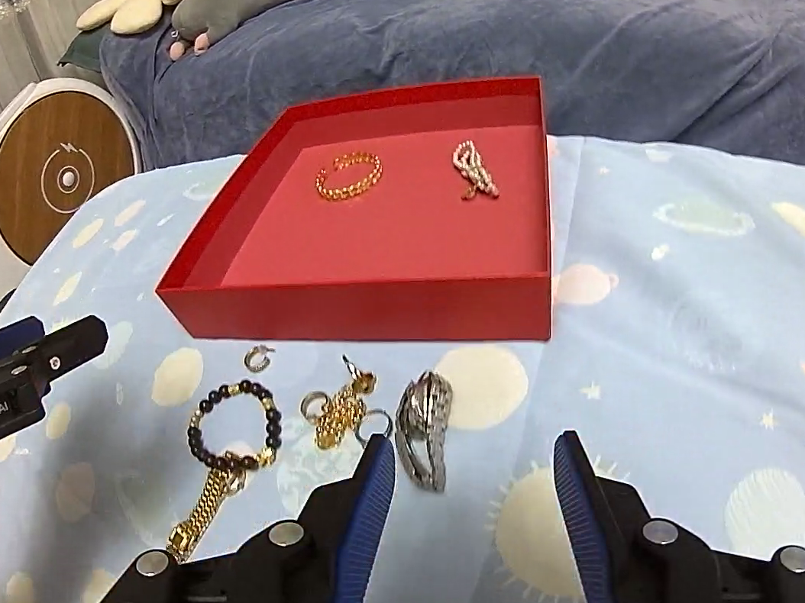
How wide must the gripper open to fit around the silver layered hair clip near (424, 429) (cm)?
~2.4 centimeters
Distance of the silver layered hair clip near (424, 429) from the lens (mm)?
~215 millimeters
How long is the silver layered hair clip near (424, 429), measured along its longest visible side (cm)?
~5.6 centimeters
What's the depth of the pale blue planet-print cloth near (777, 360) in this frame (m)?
~0.214 meters
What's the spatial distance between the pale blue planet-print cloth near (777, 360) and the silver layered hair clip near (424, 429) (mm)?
~189 millimeters
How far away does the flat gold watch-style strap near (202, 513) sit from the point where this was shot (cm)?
~20.4 centimeters
